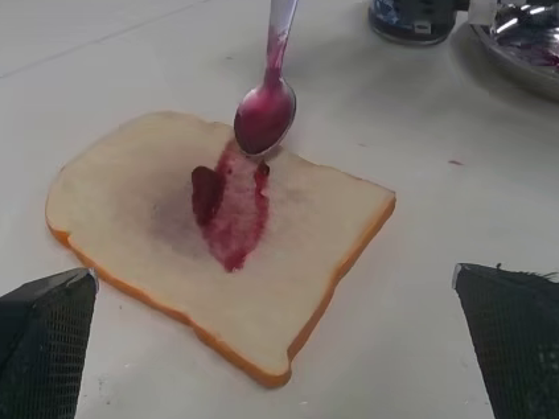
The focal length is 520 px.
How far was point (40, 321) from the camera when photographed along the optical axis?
0.240ft

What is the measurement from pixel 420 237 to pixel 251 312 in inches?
3.49

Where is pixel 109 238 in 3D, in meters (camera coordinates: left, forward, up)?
(0.072, 0.216, -0.012)

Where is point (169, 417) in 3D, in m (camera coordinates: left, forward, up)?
(0.037, 0.169, -0.070)

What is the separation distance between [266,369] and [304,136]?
0.141 metres

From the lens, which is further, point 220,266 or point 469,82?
point 469,82

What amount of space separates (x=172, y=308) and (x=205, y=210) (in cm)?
5.1

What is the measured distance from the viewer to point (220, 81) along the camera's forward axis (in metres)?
0.312

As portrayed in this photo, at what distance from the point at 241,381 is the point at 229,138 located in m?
0.128

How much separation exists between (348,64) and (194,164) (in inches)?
5.56

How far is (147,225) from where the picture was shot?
0.223 metres

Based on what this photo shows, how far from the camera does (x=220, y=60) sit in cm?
32.9

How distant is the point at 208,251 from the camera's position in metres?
0.214

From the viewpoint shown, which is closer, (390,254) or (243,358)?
(243,358)

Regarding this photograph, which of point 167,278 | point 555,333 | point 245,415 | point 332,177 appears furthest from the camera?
point 332,177

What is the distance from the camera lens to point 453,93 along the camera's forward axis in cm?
32.7

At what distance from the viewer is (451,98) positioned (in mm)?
322

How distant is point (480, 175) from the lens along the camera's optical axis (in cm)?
27.3

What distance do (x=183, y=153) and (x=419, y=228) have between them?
0.117m

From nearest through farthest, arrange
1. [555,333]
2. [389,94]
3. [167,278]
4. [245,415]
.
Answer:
[555,333] → [245,415] → [167,278] → [389,94]

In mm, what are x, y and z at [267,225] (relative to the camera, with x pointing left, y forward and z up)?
(6, 227, -7)

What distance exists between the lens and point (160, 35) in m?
0.347

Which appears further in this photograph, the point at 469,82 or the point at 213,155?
the point at 469,82
